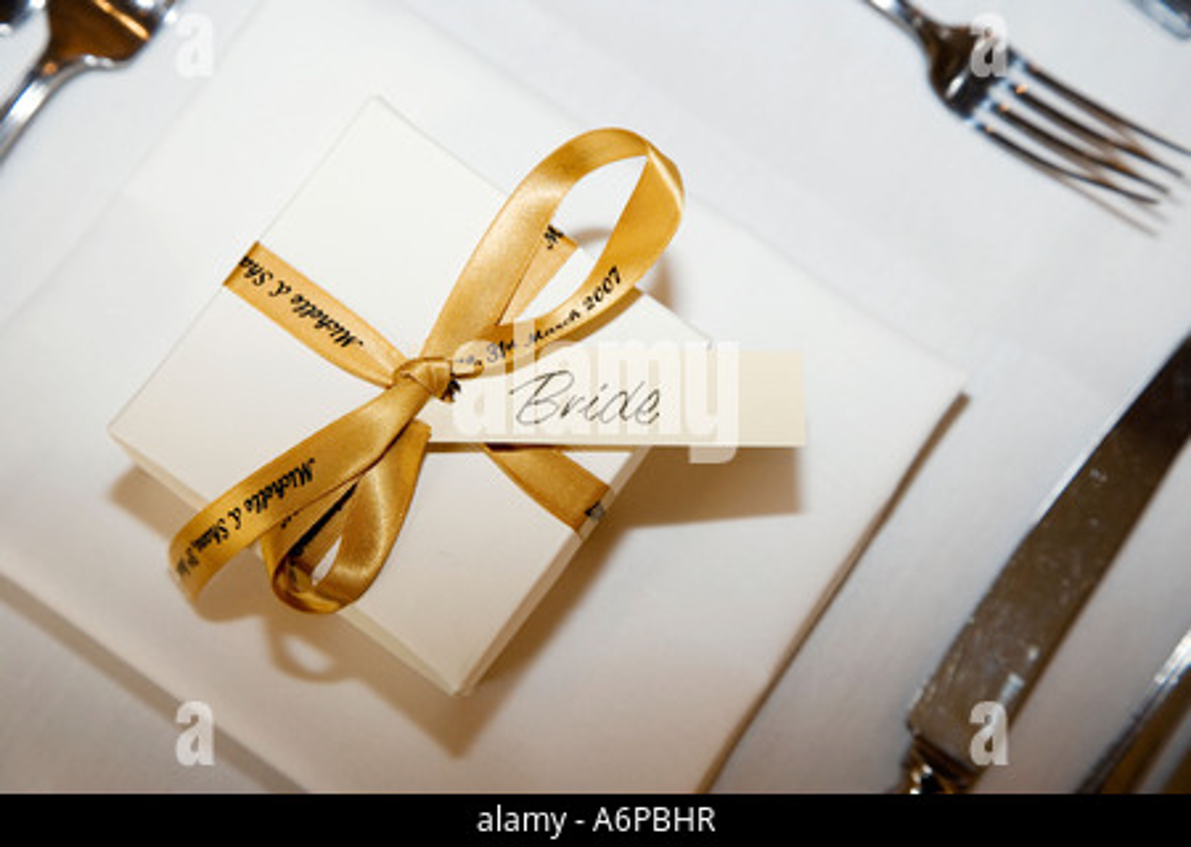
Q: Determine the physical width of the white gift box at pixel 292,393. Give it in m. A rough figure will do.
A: Something like 0.12 meters.
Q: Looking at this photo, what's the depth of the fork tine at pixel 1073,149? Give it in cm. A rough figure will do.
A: 34 centimeters from the camera.
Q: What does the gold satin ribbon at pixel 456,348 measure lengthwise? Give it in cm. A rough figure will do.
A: around 14 centimeters
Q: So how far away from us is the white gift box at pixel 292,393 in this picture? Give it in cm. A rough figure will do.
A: Around 29 centimeters.
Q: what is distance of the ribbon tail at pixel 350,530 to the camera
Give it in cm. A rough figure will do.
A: 29 centimeters from the camera.
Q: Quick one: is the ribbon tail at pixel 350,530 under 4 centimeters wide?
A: yes
